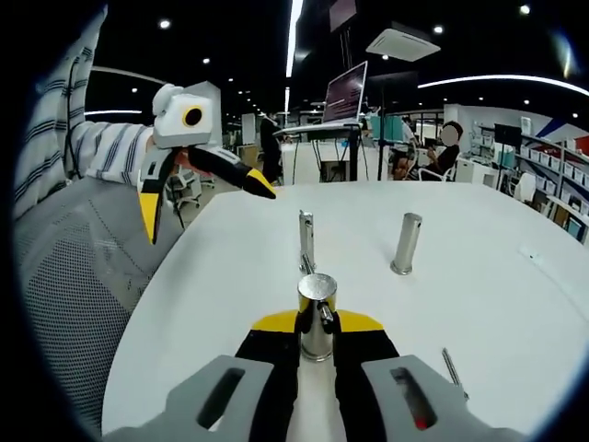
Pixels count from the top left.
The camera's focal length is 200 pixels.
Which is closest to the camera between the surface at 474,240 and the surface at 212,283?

The surface at 212,283, by the look of it.

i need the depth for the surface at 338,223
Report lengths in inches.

Looks like 12.2 inches.

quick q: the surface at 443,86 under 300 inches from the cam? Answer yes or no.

yes

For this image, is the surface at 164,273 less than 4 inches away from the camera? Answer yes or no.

no

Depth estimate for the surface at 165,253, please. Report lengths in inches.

9.6 inches.

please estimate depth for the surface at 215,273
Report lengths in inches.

That's 7.8 inches.

